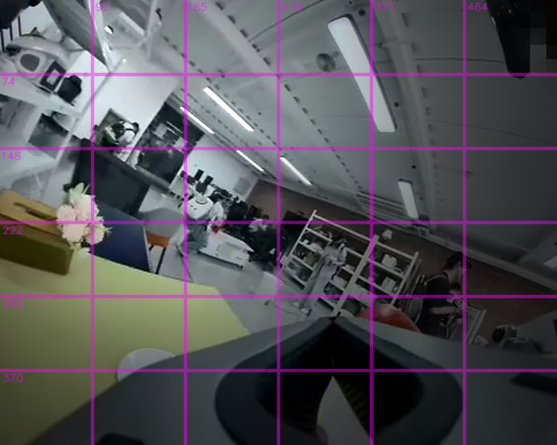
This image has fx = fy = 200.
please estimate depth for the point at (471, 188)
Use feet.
roughly 6.9 ft

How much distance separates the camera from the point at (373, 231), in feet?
roughly 14.5 ft

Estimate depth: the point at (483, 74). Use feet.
roughly 2.9 ft

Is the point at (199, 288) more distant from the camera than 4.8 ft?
no

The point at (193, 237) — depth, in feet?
roughly 10.4 ft

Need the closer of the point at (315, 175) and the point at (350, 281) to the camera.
the point at (350, 281)

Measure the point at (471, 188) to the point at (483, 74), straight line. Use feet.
roughly 6.1 ft

